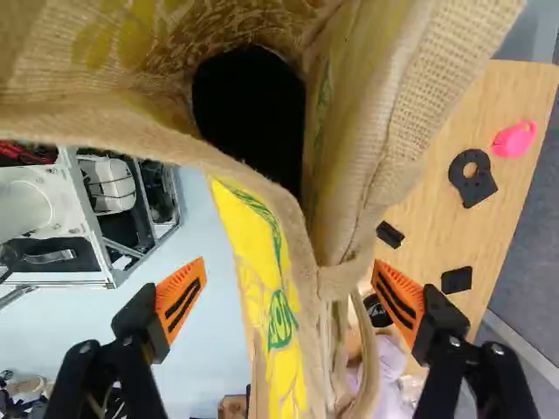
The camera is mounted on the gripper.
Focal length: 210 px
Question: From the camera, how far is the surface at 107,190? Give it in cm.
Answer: The surface at 107,190 sits about 61.6 cm away.

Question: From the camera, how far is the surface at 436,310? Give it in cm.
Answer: The surface at 436,310 sits about 11.6 cm away.

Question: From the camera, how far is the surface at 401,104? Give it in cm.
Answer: The surface at 401,104 sits about 7.5 cm away.

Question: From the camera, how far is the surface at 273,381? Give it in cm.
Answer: The surface at 273,381 sits about 25.1 cm away.

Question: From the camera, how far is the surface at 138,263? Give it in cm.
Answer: The surface at 138,263 sits about 72.0 cm away.

